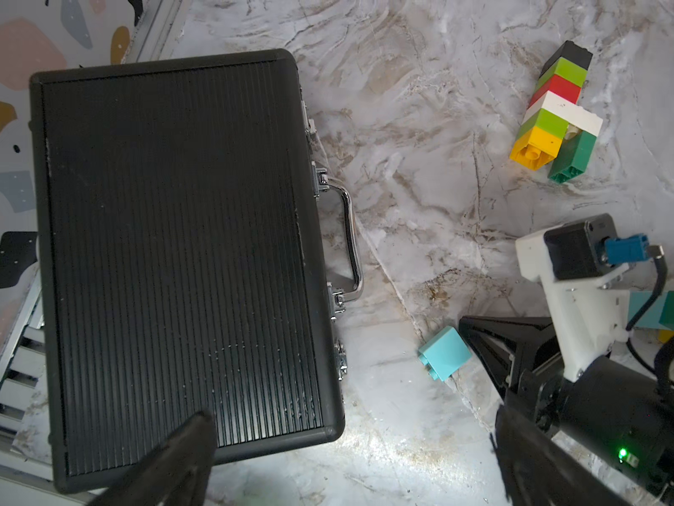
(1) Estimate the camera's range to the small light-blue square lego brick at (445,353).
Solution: 26.2 cm.
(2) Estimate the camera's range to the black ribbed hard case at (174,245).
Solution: 22.0 cm.
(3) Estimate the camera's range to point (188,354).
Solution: 21.1 cm.
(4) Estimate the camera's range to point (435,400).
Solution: 27.0 cm.
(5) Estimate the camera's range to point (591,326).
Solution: 17.2 cm.
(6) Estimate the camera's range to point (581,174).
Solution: 30.4 cm.
